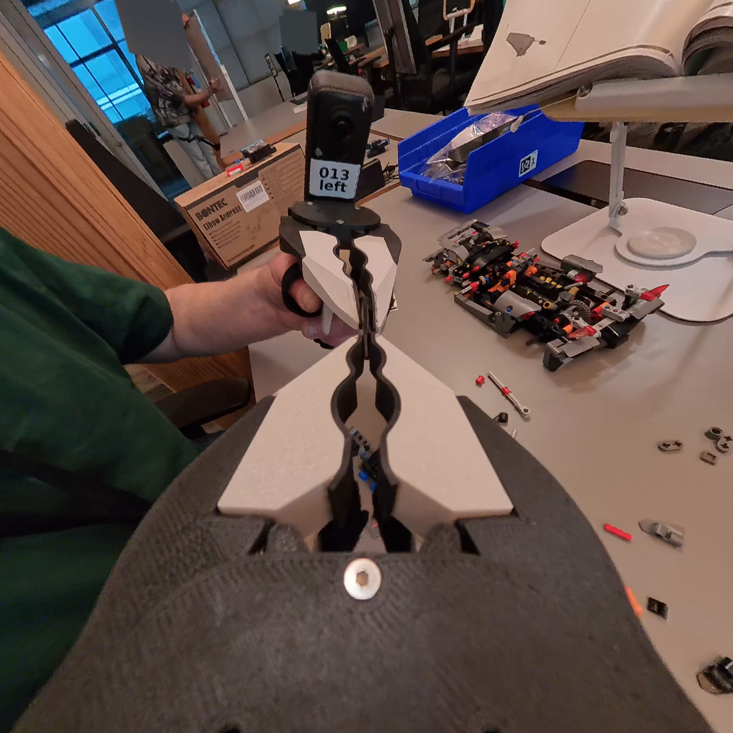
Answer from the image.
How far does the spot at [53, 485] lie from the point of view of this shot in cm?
21.8
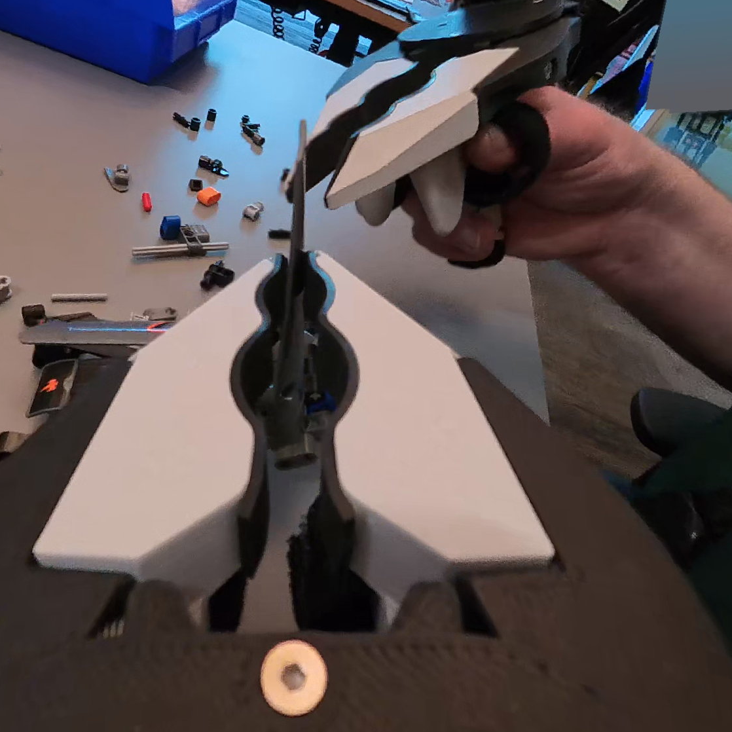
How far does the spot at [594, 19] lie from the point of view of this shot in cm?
160.0
